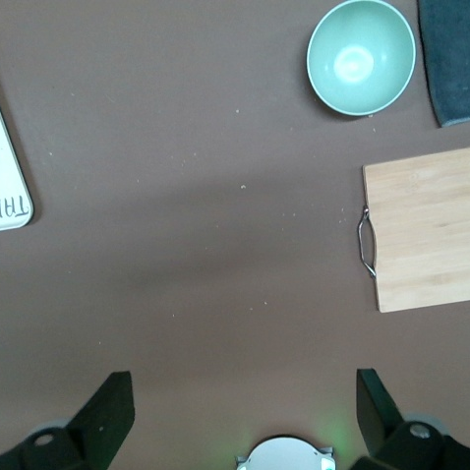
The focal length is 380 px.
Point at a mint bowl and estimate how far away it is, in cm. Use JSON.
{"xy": [361, 48], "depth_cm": 50.2}
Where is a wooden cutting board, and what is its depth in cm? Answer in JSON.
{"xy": [455, 228], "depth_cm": 56.6}
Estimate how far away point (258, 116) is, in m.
0.54
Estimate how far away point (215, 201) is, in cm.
58.1
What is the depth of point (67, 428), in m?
0.12
